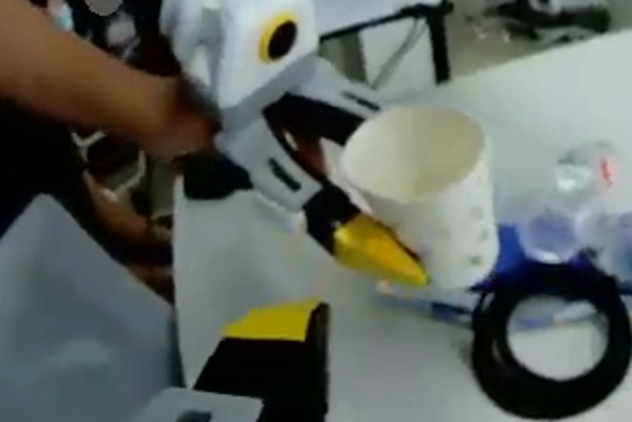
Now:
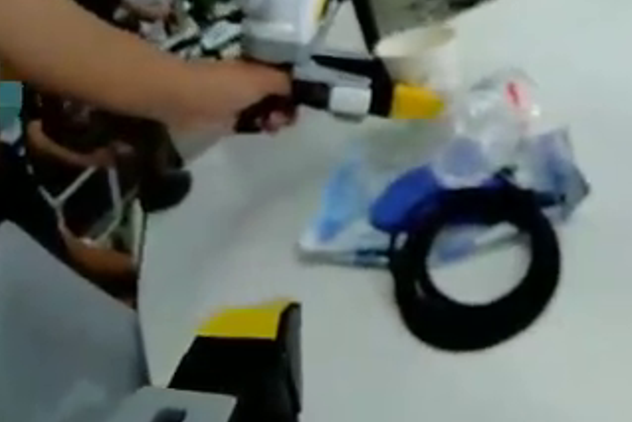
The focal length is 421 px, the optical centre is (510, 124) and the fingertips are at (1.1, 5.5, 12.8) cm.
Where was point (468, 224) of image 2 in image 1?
[549, 298]
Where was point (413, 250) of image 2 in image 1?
[495, 314]
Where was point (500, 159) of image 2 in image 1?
[585, 238]
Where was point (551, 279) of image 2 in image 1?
[623, 364]
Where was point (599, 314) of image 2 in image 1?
out of view
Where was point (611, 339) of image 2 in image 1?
out of view
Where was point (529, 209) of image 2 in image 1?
[610, 294]
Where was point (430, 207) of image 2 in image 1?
[518, 276]
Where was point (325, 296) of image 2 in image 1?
[397, 338]
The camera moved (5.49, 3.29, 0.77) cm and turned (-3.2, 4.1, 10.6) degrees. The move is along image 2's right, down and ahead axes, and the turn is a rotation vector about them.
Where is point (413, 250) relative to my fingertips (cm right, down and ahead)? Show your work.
In image 1: (495, 314)
Lens distortion: too large to triangulate
Depth by eye ≈ 25.3 cm
Right of the camera ≈ -6.1 cm
Down from the camera ≈ 8.0 cm
From the fingertips = (right, down, depth) - fingertips = (-6.1, 8.0, 25.3) - (1.1, 5.5, 12.8) = (-7.2, 2.5, 12.5) cm
Between the fingers? no
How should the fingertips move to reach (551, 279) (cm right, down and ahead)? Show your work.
In image 1: (623, 364)
Lens distortion: too large to triangulate
Depth by eye ≈ 22.7 cm
Right of the camera ≈ 2.4 cm
Down from the camera ≈ 8.8 cm
From the fingertips = (right, down, depth) - fingertips = (2.4, 8.8, 22.7) - (1.1, 5.5, 12.8) = (1.3, 3.3, 9.9) cm
Between the fingers? no
